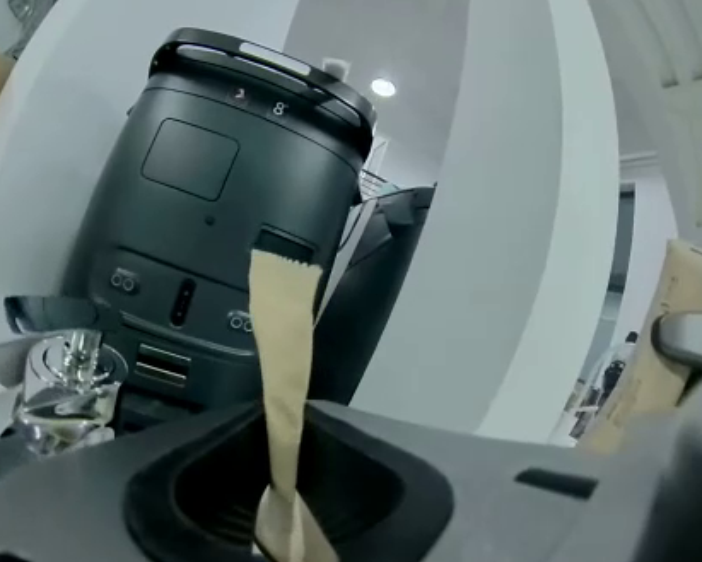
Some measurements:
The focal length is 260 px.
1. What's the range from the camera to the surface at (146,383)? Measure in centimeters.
Estimated at 36.9 centimeters.
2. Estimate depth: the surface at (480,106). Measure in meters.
It's roughly 0.402 meters from the lens.
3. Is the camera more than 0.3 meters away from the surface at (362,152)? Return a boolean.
True
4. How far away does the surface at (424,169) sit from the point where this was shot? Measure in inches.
Estimated at 254.8 inches.
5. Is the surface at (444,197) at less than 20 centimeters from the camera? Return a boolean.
False
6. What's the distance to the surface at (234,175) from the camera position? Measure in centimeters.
39.6 centimeters, roughly.
